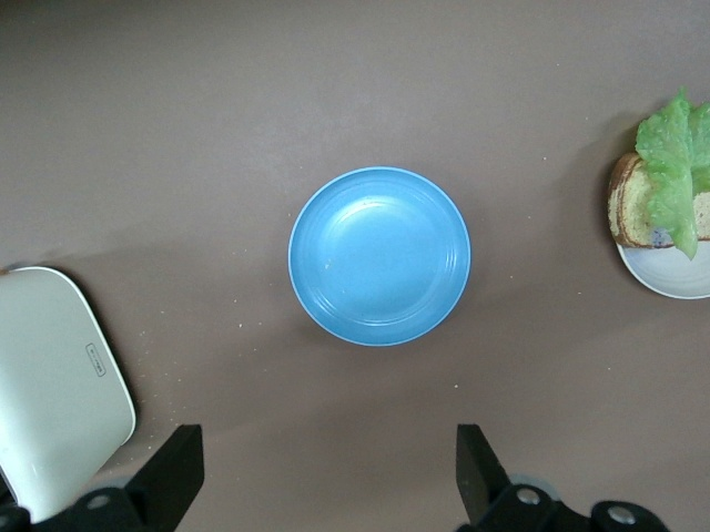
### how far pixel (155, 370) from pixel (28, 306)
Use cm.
15.4

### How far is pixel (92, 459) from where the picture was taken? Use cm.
42.1

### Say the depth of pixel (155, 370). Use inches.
20.1

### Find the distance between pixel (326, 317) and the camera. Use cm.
48.5

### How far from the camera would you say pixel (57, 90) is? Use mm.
447

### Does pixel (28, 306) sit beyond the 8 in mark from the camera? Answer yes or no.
Yes.

